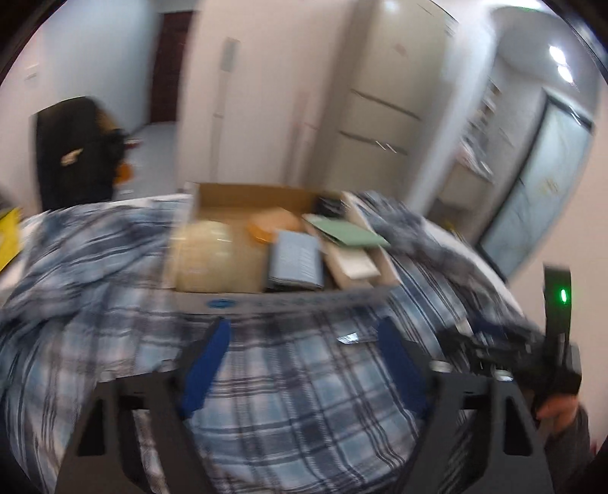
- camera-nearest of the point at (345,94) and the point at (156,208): The point at (156,208)
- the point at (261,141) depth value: 146.1 cm
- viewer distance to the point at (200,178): 152.4 cm
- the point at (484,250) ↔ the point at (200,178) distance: 285.1 cm
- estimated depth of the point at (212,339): 8.7 cm
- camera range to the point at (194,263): 17.0 cm
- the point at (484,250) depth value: 202.8 cm
